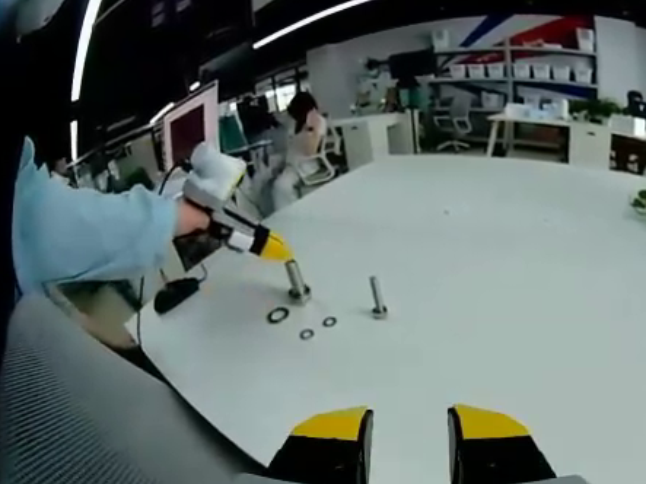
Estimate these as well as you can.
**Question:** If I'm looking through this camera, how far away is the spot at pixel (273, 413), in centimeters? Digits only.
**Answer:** 29.3

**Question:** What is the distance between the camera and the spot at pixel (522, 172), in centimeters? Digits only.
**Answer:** 80.2

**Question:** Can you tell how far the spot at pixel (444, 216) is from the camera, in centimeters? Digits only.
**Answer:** 62.5

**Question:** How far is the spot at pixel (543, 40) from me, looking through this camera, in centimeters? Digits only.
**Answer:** 358.6

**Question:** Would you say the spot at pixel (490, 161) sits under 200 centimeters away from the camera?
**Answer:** yes

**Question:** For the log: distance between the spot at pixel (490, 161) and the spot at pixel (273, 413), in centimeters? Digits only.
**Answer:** 106.2

